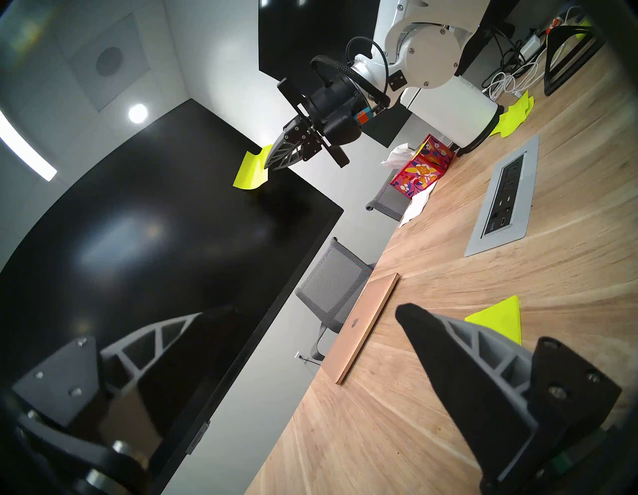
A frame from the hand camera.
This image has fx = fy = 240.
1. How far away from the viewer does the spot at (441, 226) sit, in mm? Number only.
567
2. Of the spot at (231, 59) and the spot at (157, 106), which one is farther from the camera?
spot at (157, 106)
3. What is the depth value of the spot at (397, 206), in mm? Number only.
1073
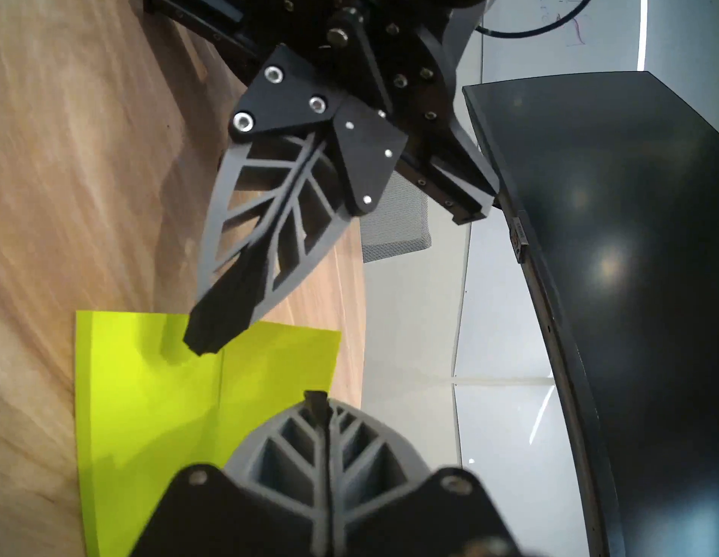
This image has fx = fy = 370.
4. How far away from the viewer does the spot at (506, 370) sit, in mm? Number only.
2817
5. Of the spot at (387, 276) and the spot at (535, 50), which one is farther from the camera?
spot at (387, 276)
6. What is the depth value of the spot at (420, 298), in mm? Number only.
2483
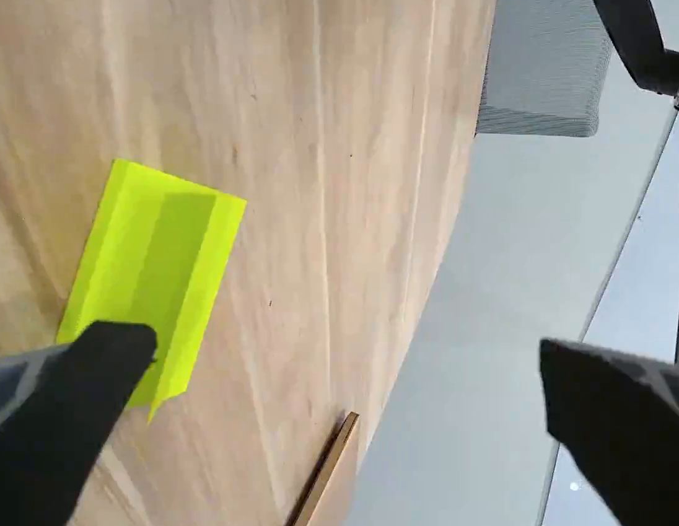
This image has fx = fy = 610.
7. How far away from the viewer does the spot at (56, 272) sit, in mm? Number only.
154
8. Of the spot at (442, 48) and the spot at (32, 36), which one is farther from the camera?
spot at (442, 48)
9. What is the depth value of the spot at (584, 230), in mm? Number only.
2418
